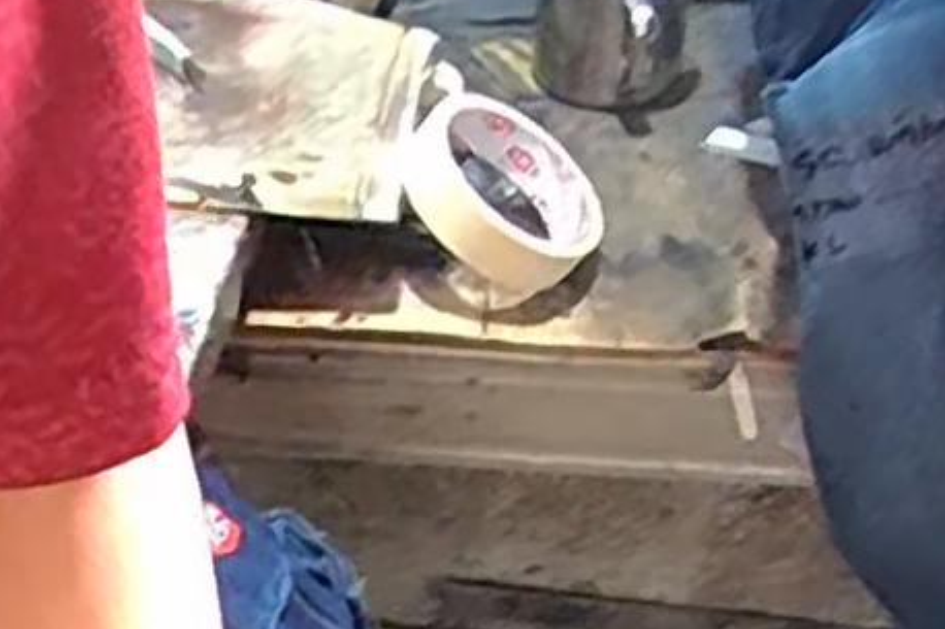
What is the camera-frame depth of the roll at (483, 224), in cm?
63.5
